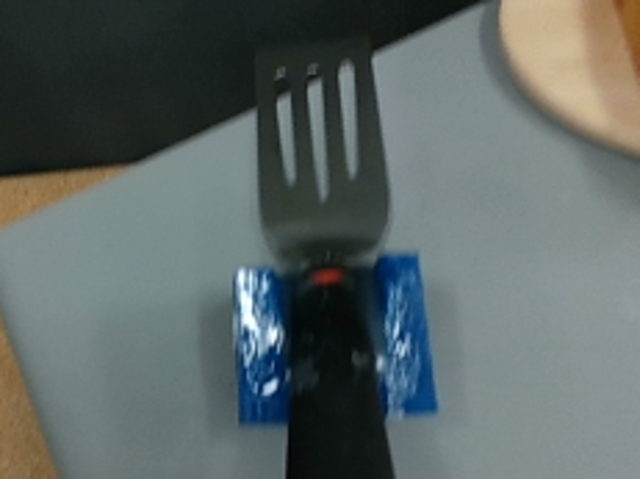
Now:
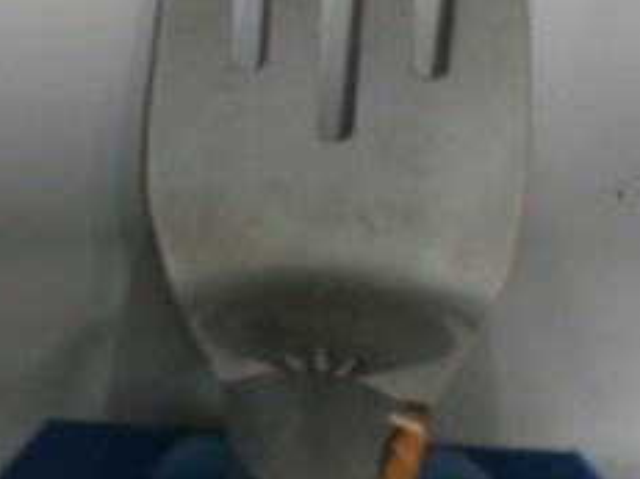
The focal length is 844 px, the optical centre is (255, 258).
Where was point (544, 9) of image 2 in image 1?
[394, 150]
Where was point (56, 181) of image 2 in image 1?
[233, 229]
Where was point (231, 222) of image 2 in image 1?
[295, 228]
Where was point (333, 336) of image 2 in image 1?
[331, 253]
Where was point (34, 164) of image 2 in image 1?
[224, 225]
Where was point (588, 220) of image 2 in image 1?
[417, 216]
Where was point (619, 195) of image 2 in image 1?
[426, 207]
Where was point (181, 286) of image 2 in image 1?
[281, 249]
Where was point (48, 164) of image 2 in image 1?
[229, 224]
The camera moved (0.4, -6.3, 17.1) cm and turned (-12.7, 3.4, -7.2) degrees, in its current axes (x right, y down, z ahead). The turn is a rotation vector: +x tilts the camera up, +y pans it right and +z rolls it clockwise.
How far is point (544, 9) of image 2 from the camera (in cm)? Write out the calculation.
Match in image 1: (394, 150)
Lens distortion: small
With the camera's turn undone = (394, 150) rotated by (12.7, -3.4, 7.2) degrees = (374, -30)
Shift in x = 374 - 544 = -170 px
Pixels from centre = 374 - 255 = 119 px
Depth = (focal length * move right - pixels from centre * move ahead) / shift = (844 * 0.4 - 119 * 17.1) / (-170) = (337.6 - 2034.9) / (-170) = -1697.3 / (-170) = 10.0 cm
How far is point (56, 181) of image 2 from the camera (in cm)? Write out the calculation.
Match in image 1: (233, 229)
Lens distortion: small
With the camera's turn undone = (233, 229) rotated by (12.7, -3.4, 7.2) degrees = (197, 31)
Shift in y = 31 - 181 = -150 px
Pixels from centre = 31 - 258 = -227 px
Depth = (focal length * move down - pixels from centre * move ahead) / shift = (844 * (-6.3) - (-227) * 17.1) / (-150) = (-5317.2 - (-3881.7)) / (-150) = -1435.5 / (-150) = 9.6 cm
